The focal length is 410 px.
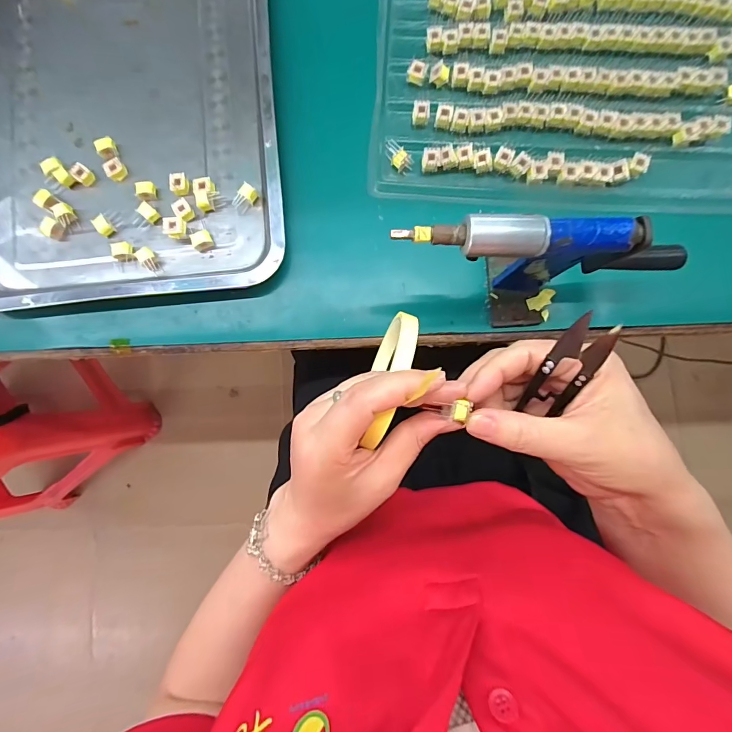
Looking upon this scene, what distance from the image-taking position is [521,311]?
1.173 ft

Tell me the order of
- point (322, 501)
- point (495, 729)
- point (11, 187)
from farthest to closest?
point (11, 187) > point (322, 501) > point (495, 729)

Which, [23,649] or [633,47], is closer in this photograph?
[633,47]

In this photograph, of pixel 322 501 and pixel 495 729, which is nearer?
pixel 495 729

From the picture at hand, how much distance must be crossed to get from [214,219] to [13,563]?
119.2cm

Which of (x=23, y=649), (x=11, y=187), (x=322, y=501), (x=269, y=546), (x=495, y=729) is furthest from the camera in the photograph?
(x=23, y=649)

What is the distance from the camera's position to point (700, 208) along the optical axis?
367 mm

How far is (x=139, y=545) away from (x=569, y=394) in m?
1.236

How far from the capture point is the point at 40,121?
1.132ft

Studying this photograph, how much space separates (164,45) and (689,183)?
0.493 m

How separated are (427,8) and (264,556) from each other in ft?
1.578

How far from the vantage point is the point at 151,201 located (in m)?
0.344

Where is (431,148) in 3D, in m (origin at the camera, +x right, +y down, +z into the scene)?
(0.055, -0.189, 0.347)

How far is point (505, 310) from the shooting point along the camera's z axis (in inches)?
14.08

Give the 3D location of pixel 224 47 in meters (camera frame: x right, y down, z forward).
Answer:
(-0.133, -0.298, 0.354)

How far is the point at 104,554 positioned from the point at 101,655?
0.226 metres

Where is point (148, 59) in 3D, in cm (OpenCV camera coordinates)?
(-21.0, -29.5, 35.9)

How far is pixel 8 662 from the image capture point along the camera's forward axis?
1028 millimetres

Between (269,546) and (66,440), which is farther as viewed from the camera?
(66,440)

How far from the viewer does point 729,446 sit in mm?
1093

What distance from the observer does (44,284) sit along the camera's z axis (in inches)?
13.56

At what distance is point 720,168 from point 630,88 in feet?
0.341

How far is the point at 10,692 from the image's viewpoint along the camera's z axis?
104.4cm
